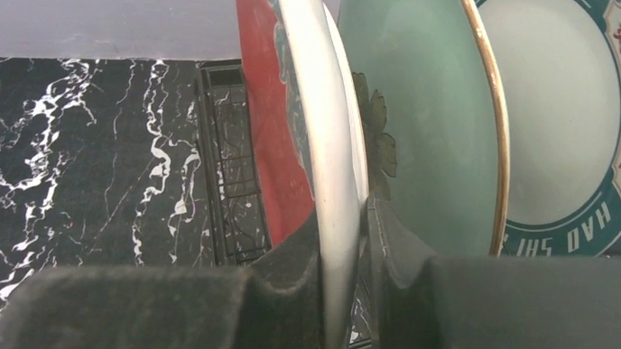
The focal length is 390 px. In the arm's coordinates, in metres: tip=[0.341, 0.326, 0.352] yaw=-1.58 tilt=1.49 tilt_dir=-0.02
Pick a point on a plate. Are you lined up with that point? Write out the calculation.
Plate: pixel (567, 25)
Spot straight below the gripper: (304, 344)
Offset right in the picture: about 0.117 m
Offset up in the picture: about 0.099 m
Picture right, in the arm's axes = (cos(yaw), sin(yaw)) = (cos(-1.58), sin(-1.58)) = (-0.009, -1.000)
Picture up, in the arm's axes = (-sin(yaw), cos(yaw)) = (1.000, -0.009)
Move = offset right * picture right + offset up * picture up = 0.117 * (-0.009, -1.000) + 0.099 * (1.000, -0.009) = (0.098, -0.118) m
Target = tip + move = (0.341, 0.326) + (0.098, -0.118) = (0.439, 0.208) m
Distance to move = sqrt(0.098^2 + (-0.118)^2) = 0.153 m
Lined up (within 0.02 m)? 0.153 >= 0.02, so no
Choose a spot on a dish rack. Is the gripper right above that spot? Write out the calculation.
Dish rack: pixel (224, 142)
Spot straight below the gripper: (304, 344)
Offset right in the picture: about -0.125 m
Offset up in the picture: about 0.249 m
Picture right, in the arm's axes = (cos(yaw), sin(yaw)) = (cos(-1.58), sin(-1.58)) = (-0.009, -1.000)
Picture up, in the arm's axes = (-sin(yaw), cos(yaw)) = (1.000, -0.009)
Move = offset right * picture right + offset up * picture up = -0.125 * (-0.009, -1.000) + 0.249 * (1.000, -0.009) = (0.250, 0.123) m
Target = tip + move = (0.341, 0.326) + (0.250, 0.123) = (0.591, 0.449) m
Distance to move = sqrt(0.250^2 + 0.123^2) = 0.279 m
Lined up (within 0.02 m)? 0.279 >= 0.02, so no
